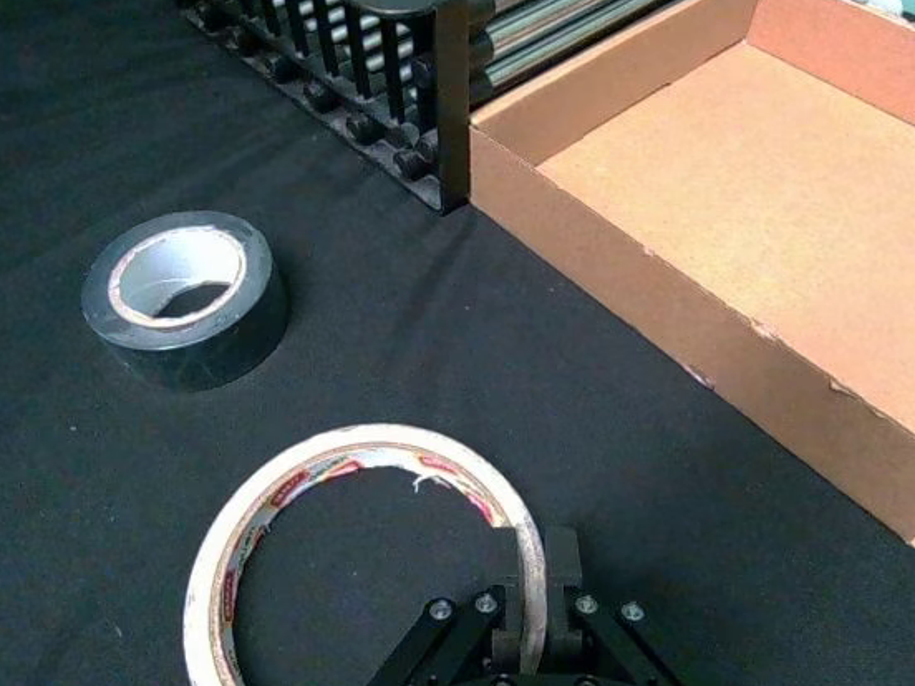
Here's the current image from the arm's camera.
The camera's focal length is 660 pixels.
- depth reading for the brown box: 10 inches
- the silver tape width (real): 2 inches
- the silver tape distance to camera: 8 inches
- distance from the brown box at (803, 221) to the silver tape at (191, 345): 9 inches
